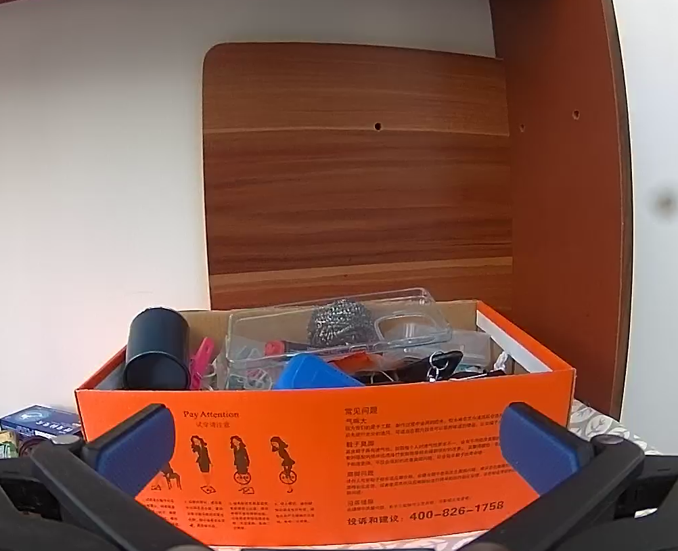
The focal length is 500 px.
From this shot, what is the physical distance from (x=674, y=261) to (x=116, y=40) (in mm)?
652

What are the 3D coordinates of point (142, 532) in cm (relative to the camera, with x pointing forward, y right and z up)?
(5.8, -2.7, -3.5)

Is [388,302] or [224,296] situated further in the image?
[224,296]

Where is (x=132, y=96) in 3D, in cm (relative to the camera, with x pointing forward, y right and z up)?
(41.2, -18.8, 16.5)

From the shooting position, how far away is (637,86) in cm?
53.3

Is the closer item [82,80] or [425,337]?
[425,337]

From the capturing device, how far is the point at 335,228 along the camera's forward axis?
45.6 cm

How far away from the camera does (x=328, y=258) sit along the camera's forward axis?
1.499ft

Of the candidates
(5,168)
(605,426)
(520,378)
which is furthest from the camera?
(5,168)

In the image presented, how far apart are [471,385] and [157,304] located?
0.991 ft

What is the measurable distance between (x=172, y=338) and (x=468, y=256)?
30.9 centimetres

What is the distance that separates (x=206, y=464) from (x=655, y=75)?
2.075ft

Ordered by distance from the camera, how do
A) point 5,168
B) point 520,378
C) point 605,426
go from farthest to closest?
point 5,168
point 605,426
point 520,378

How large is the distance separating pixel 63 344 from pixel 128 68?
0.265 meters

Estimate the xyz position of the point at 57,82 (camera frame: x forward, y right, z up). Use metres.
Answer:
(0.393, -0.263, 0.183)

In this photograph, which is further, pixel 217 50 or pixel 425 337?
pixel 217 50

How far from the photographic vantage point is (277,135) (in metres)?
0.433

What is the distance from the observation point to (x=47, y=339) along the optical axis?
41.4 cm

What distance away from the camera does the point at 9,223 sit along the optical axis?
1.301 feet

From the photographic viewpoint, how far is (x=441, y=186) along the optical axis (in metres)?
0.475

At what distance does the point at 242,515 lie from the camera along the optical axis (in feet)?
0.821

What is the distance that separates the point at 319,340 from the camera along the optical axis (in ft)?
1.213

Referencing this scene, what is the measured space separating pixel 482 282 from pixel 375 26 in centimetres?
28.0
